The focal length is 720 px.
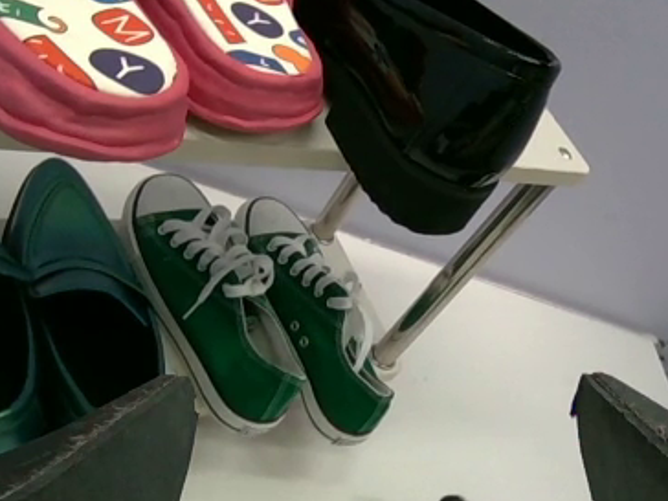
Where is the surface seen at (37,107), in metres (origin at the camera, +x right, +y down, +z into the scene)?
(-0.103, -0.050, 0.268)

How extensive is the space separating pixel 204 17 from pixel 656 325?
0.943m

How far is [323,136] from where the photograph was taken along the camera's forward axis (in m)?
0.387

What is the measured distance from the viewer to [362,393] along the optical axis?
58.2 centimetres

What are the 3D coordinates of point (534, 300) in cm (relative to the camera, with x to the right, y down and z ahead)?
(28.7, 7.1, 100.0)

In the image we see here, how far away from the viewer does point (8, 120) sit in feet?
0.892

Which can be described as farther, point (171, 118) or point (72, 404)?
point (72, 404)

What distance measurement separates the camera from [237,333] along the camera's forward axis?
57.3cm

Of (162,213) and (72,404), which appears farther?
(162,213)

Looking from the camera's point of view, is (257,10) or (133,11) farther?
(257,10)

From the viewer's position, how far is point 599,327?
1.030 meters

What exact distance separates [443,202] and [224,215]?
1.047 feet

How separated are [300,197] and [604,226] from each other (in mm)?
395

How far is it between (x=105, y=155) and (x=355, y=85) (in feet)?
0.458

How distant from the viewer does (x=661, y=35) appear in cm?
71.5

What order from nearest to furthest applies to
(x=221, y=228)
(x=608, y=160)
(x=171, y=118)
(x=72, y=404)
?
(x=171, y=118) → (x=72, y=404) → (x=221, y=228) → (x=608, y=160)

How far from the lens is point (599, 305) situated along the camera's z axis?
1027 mm

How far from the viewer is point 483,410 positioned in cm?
80.6

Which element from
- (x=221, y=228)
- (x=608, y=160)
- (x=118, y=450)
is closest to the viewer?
(x=118, y=450)

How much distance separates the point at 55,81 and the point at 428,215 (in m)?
0.180

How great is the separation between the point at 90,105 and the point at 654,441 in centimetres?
23.1

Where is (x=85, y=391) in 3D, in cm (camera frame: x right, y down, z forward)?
(-14.9, 8.6, 44.5)

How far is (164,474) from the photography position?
0.134 meters
